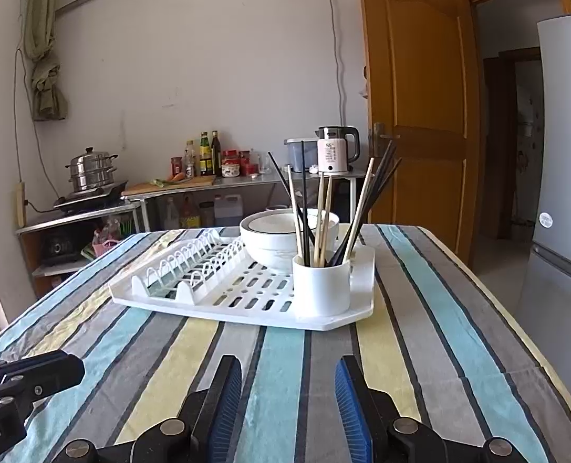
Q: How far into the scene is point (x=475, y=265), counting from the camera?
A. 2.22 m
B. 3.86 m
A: A.
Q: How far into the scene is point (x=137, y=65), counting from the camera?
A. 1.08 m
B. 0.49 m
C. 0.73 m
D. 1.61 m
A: D.
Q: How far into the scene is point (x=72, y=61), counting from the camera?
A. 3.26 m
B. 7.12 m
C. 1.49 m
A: C.
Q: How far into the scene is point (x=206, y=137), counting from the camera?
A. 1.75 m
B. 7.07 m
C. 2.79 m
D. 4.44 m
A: A.
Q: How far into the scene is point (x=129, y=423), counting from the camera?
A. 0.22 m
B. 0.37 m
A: A.
